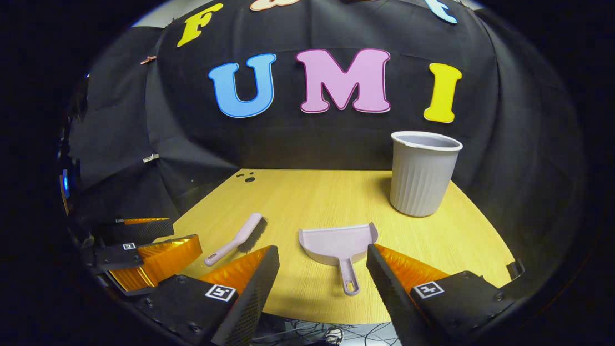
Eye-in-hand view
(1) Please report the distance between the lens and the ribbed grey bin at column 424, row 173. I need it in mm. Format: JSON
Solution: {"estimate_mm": 398}
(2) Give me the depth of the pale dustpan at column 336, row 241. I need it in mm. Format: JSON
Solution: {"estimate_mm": 436}
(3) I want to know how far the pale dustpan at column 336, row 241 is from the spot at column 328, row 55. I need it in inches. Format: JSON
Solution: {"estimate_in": 27.4}
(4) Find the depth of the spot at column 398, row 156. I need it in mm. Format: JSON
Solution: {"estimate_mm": 454}
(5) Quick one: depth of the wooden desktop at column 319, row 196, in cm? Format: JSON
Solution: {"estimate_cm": 65.7}
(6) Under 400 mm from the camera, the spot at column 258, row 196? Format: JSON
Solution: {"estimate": false}
